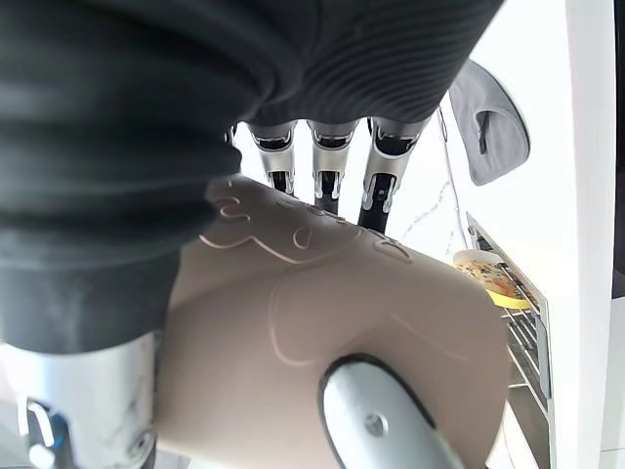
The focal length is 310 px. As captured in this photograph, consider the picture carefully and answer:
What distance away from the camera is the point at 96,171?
1.65 inches

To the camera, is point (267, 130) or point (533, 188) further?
point (533, 188)

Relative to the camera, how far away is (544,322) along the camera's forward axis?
51.2cm

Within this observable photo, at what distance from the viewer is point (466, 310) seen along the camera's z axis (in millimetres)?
105

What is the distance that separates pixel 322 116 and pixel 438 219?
956 mm

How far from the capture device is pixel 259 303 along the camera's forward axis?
8.3 centimetres

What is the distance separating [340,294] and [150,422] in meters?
0.058

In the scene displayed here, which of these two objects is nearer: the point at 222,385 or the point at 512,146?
the point at 222,385

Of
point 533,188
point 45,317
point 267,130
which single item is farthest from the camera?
point 533,188

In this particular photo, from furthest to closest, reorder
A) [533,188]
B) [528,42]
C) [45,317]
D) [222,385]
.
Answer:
[533,188] → [528,42] → [222,385] → [45,317]

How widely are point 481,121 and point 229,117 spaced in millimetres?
551

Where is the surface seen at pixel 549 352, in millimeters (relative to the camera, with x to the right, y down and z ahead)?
(429, 179, 528)

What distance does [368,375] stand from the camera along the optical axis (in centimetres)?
8.1

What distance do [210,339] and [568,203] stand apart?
0.430 meters

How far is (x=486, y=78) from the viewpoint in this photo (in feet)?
1.499

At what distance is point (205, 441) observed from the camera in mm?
72

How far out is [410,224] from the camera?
38.02 inches

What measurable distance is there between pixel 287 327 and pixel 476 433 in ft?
0.203

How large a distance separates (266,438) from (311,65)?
0.084 meters

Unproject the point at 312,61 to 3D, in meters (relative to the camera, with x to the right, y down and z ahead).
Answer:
(0.003, -0.038, 0.062)

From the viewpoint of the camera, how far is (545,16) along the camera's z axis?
0.949 ft

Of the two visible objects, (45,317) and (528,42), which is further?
(528,42)

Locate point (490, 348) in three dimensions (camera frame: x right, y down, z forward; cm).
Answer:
(6.1, 3.2, 9.9)
